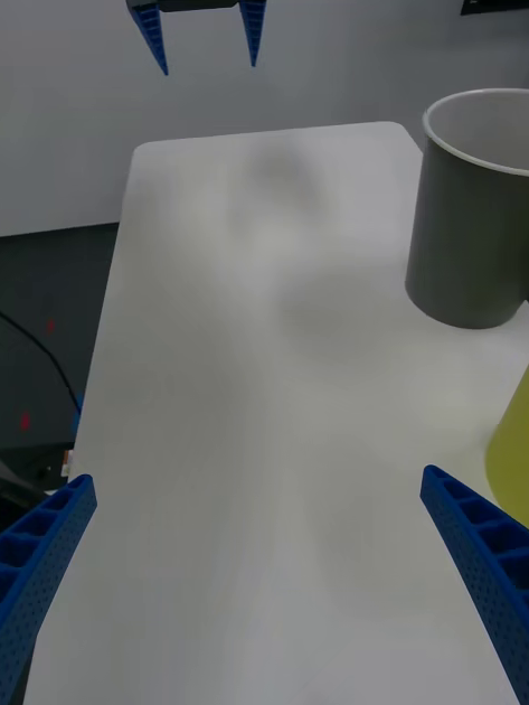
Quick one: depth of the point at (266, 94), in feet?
5.3 ft
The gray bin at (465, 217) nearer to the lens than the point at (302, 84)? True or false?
true
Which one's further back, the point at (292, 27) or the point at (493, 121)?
the point at (292, 27)
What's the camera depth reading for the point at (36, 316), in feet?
5.5 ft
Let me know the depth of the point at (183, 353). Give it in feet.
1.9 ft
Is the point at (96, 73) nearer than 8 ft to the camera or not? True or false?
true
